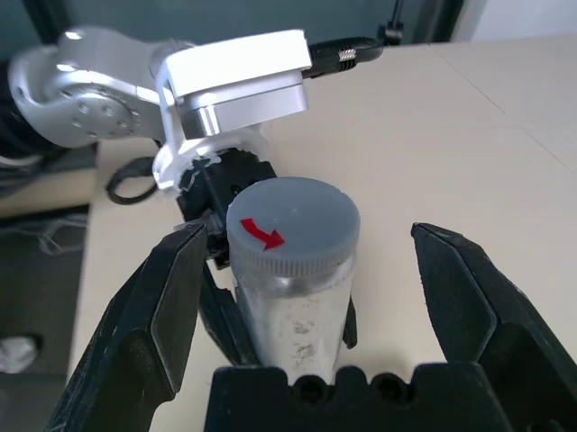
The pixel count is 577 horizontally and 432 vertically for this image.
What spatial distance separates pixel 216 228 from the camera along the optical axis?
0.18m

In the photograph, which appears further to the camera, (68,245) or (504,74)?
(68,245)

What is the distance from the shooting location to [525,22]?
123.3 cm

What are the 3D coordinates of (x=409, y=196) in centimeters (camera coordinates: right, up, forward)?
(14.8, 2.2, 41.4)

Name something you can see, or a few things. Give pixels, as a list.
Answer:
- cap (290, 226)

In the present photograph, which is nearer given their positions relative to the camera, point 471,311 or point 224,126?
point 471,311

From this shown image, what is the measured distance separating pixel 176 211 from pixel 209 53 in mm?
277

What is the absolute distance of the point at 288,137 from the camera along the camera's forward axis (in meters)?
0.50

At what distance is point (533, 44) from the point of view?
0.78 meters

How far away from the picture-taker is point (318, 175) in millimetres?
438

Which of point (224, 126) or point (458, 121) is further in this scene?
point (458, 121)

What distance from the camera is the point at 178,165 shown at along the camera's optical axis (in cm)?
19.8

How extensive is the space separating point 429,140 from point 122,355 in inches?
19.91

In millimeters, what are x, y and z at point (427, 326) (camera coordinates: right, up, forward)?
(124, -96, 304)

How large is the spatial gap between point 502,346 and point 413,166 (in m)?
0.41

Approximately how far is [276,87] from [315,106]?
1.424 ft

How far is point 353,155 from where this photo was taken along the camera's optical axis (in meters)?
0.47

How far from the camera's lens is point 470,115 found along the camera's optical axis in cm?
54.9
